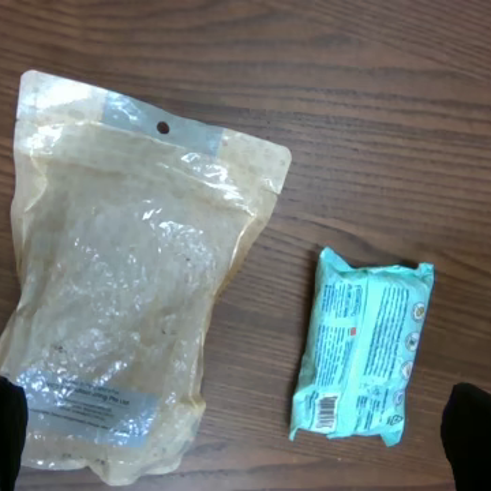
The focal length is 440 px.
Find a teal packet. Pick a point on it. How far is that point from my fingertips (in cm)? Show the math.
Where the fingertips would meet: pixel (224, 403), depth ≈ 9.5 cm
Teal packet: pixel (371, 299), depth ≈ 27.5 cm
Ahead = object depth - fingertip depth = 27.5 - 9.5 = 18.0 cm
Right of the fingertips ≈ 9.0 cm
Down from the fingertips ≈ -0.1 cm
Total distance = √(ahead² + right² + down²) = √(18.0² + 9.0² + (-0.1)²) = 20.1 cm
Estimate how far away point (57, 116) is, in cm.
24.4
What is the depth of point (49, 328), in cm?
24.2
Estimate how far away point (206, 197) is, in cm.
26.0
